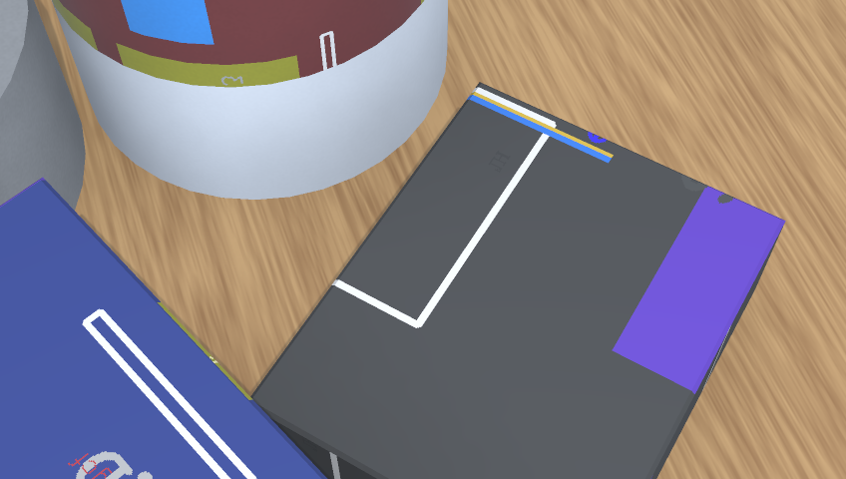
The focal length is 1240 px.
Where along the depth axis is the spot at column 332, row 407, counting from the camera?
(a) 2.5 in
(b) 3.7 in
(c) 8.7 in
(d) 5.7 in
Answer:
c
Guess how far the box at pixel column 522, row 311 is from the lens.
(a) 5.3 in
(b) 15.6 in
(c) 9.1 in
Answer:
c
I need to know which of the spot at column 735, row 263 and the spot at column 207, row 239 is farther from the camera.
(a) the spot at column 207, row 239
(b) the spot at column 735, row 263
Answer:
a
